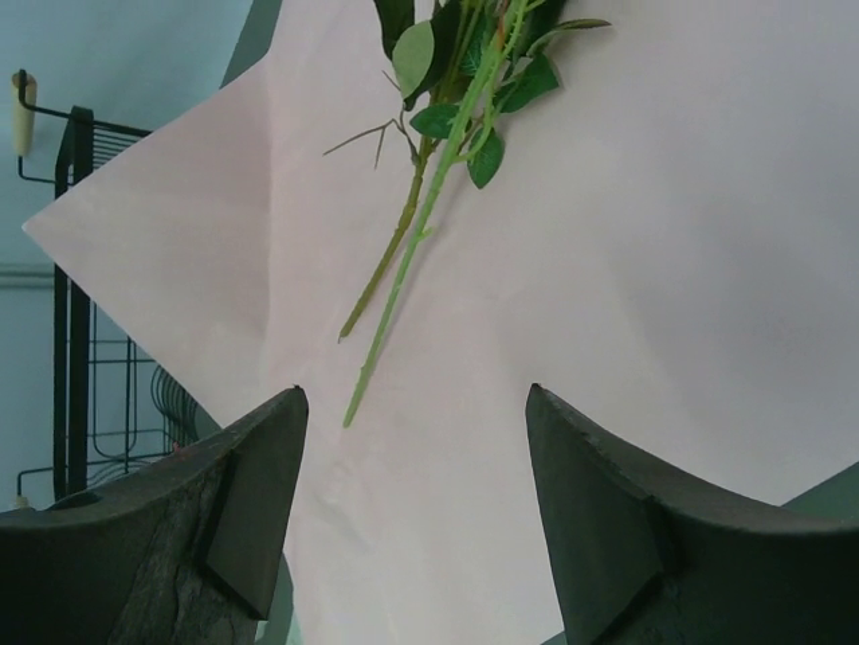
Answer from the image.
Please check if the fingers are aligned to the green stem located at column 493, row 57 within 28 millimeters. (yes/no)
No.
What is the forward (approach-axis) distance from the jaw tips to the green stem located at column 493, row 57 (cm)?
Approximately 17.4 centimeters.
